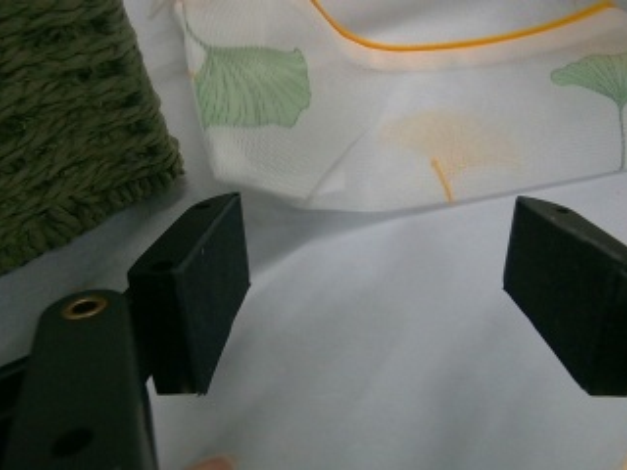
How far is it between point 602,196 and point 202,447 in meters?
0.160

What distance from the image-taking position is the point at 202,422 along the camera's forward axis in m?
0.106

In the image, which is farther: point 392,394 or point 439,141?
point 439,141

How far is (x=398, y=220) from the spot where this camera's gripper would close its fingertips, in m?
0.036

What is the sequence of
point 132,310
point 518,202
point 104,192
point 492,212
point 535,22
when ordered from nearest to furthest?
point 132,310, point 518,202, point 104,192, point 492,212, point 535,22

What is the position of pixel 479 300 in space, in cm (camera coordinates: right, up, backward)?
(5.2, -2.1, -12.9)

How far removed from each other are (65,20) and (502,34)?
18.4cm

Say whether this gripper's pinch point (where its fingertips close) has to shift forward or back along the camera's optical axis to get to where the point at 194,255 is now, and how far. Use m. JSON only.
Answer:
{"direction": "back", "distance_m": 0.030}

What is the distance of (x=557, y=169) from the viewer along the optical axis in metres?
0.156

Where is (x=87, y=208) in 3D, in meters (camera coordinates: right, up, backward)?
(-0.059, 0.007, -0.116)

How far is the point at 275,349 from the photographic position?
0.383 ft

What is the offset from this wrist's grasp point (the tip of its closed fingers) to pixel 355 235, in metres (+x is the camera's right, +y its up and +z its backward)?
(0.000, -0.005, -0.029)

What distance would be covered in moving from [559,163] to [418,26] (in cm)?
8.9

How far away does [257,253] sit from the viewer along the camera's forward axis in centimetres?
13.1

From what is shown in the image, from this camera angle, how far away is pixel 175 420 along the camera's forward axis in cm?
10.6

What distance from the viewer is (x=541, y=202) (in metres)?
0.095

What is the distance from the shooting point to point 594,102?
0.174m

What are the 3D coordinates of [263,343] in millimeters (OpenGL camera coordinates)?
(-13, -30, -117)

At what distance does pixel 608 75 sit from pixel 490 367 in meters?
0.154

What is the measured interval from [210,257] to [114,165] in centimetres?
4.9

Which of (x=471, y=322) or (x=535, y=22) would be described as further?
(x=535, y=22)

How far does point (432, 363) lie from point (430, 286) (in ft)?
0.077

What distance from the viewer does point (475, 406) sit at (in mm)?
113

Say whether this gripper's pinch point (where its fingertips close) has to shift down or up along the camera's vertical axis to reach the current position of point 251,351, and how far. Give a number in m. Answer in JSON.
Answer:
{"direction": "down", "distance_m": 0.036}

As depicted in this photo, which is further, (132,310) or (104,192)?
(104,192)

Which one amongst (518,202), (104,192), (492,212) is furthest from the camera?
(492,212)

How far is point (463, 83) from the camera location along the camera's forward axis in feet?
0.574
